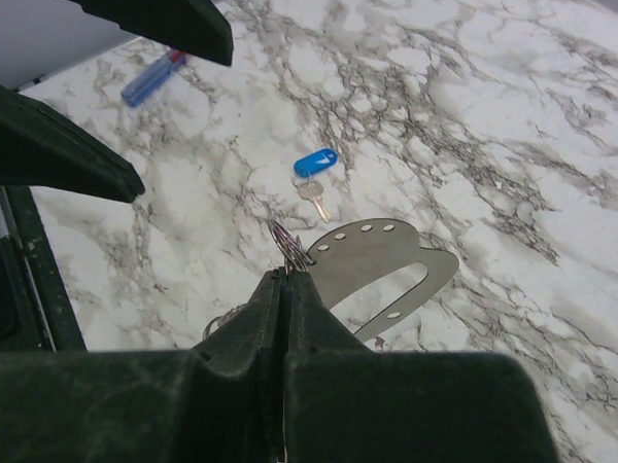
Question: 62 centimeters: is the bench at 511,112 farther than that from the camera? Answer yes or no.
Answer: No.

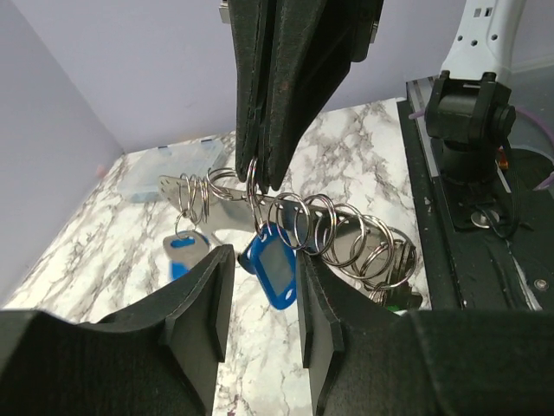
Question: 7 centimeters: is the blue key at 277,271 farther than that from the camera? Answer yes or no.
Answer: Yes.

